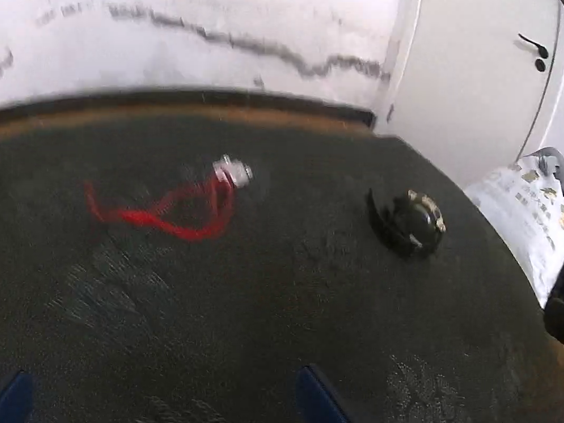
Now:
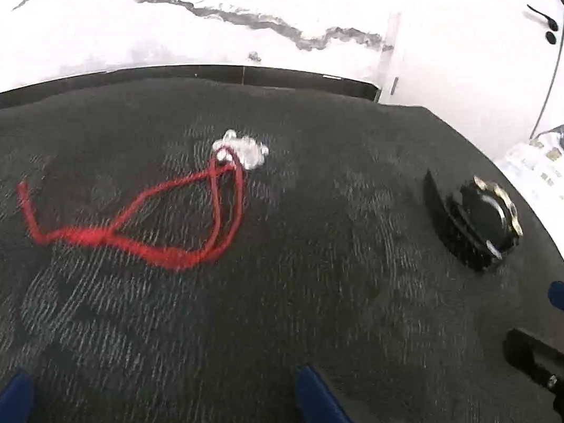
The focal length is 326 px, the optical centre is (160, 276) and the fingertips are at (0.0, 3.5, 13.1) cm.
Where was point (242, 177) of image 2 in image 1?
[233, 193]
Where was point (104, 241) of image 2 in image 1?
[146, 218]
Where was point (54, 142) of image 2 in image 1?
[82, 154]
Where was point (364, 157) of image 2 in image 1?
[326, 178]
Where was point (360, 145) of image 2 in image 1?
[325, 168]
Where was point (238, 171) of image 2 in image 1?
[230, 188]
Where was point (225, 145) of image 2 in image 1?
[221, 166]
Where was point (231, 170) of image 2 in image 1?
[225, 187]
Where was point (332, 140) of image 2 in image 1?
[303, 164]
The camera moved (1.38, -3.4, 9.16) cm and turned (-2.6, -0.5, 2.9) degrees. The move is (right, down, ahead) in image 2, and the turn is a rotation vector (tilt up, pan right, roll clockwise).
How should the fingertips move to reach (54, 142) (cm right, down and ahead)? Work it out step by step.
In image 1: (82, 154)
Lens distortion: too large to triangulate
Depth by eye ≈ 21.3 cm
Right of the camera ≈ -7.7 cm
Down from the camera ≈ -9.7 cm
Offset = (right, down, depth) - fingertips = (-7.7, -9.7, 21.3) - (0.0, 3.5, 13.1) = (-7.7, -13.2, 8.2) cm
Between the fingers? no
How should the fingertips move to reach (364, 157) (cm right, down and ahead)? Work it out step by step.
In image 1: (326, 178)
Lens distortion: too large to triangulate
Depth by eye ≈ 20.5 cm
Right of the camera ≈ 15.9 cm
Down from the camera ≈ -9.3 cm
Offset = (right, down, depth) - fingertips = (15.9, -9.3, 20.5) - (0.0, 3.5, 13.1) = (15.9, -12.8, 7.4) cm
Between the fingers? no
